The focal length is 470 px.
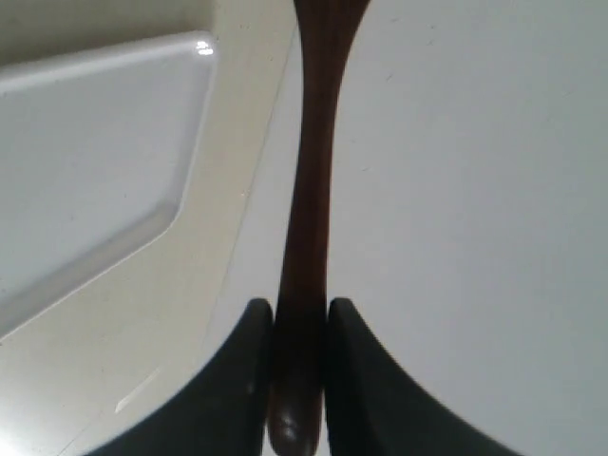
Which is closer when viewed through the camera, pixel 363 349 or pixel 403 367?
pixel 363 349

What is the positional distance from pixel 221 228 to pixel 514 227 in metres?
0.335

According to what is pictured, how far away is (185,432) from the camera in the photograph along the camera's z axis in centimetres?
6.4

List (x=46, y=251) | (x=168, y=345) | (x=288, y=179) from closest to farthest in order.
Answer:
(x=46, y=251)
(x=288, y=179)
(x=168, y=345)

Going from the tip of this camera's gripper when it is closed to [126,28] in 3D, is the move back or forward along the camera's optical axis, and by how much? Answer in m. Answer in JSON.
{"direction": "forward", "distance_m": 0.152}

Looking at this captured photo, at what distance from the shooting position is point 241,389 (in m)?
0.076

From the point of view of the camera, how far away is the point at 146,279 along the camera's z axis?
484 millimetres

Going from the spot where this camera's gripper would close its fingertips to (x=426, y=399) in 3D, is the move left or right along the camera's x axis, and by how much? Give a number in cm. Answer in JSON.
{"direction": "right", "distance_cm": 2.0}

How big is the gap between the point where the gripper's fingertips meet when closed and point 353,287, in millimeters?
477

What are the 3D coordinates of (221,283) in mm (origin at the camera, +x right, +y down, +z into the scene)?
(-125, 118, 731)

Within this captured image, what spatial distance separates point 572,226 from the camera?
0.406m

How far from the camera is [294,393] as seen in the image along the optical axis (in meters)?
0.100

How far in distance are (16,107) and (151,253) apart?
0.788 ft

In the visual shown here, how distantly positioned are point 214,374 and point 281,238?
0.543 m

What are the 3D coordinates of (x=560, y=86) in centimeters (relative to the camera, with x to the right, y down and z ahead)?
(19.9, -9.3, 36.4)

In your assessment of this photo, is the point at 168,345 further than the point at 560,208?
Yes

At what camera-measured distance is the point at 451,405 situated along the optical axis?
585 millimetres

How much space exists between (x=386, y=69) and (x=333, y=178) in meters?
0.139

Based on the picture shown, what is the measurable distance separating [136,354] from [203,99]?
363 millimetres

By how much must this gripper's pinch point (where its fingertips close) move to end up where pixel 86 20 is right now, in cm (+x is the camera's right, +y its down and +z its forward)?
(-11.1, -13.0, 12.6)

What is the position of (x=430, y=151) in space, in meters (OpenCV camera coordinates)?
(0.123, -0.054, 0.448)

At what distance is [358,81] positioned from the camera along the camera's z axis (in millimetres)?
459

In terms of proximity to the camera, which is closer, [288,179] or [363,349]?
[363,349]

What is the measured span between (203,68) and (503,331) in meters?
0.393

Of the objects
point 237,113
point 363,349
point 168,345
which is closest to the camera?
point 363,349

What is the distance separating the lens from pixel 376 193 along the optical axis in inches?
19.89

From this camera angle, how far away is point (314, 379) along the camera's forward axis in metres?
0.102
